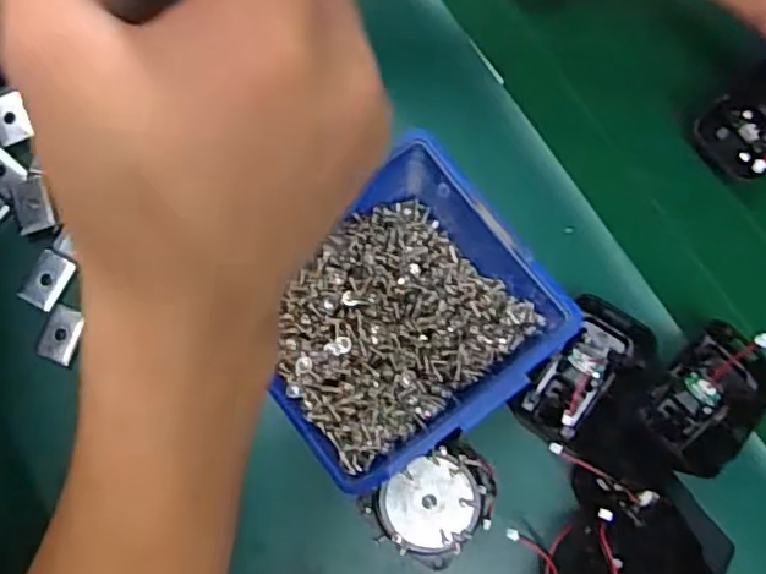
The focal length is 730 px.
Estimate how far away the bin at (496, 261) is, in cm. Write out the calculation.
Endpoints: (284, 415), (504, 226)
Actual size ≈ 13.2 cm
Size in the image = √((504 - 284)² + (415 - 226)²) = 290 px
Depth = focal length × actual size / size in the image = 730 × 13.2 / 290 = 33.2 cm
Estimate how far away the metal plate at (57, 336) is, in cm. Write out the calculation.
Endpoints: (72, 308), (51, 362)
Actual size ≈ 2.9 cm
Size in the image = √((72 - 51)² + (362 - 308)²) = 58 px
Depth = focal length × actual size / size in the image = 730 × 2.9 / 58 = 36.5 cm
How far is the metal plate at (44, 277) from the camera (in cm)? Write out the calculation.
Endpoints: (61, 255), (33, 307)
Actual size ≈ 3.0 cm
Size in the image = √((61 - 33)² + (307 - 255)²) = 59 px
Depth = focal length × actual size / size in the image = 730 × 3.0 / 59 = 37.1 cm
